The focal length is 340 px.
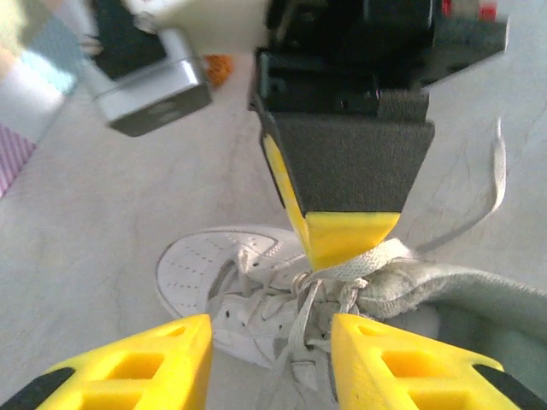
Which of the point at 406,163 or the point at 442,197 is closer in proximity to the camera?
the point at 406,163

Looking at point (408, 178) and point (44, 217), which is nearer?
point (408, 178)

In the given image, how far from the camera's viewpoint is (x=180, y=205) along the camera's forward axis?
335mm

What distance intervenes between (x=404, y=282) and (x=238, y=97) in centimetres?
29.7

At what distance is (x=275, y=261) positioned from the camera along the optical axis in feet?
0.652

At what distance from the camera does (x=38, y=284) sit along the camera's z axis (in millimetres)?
361

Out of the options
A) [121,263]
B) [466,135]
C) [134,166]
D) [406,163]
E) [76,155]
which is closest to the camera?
[406,163]

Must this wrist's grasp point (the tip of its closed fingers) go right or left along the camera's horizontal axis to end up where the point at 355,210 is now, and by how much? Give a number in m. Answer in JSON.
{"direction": "right", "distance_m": 0.029}

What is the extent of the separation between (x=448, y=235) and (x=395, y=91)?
0.154 m

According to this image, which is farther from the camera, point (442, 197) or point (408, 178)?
point (442, 197)

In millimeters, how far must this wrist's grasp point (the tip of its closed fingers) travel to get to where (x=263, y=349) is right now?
95

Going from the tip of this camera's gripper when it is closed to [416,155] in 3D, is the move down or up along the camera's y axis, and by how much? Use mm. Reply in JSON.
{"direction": "up", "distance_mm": 53}

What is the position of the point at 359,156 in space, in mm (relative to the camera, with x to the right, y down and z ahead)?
(30, -17, 112)

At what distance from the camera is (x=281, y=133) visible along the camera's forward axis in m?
0.108

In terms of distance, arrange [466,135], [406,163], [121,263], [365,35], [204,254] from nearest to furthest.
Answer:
1. [365,35]
2. [406,163]
3. [204,254]
4. [466,135]
5. [121,263]

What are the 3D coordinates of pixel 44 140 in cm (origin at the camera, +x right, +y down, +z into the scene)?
(-32.8, -9.6, 48.6)

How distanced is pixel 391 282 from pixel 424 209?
0.132 metres

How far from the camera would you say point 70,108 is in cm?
50.0

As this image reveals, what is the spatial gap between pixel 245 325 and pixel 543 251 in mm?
190

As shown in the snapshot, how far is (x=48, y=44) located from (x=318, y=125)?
0.541 metres

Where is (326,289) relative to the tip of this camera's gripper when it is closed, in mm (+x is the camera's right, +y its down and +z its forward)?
(25, 2, 57)

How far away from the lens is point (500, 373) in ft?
0.201

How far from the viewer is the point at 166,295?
0.774 feet

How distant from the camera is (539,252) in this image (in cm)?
20.9

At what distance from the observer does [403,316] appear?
0.149 m

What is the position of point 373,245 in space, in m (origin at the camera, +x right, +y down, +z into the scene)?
(0.039, 0.015, 0.125)

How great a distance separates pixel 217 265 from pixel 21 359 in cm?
26.1
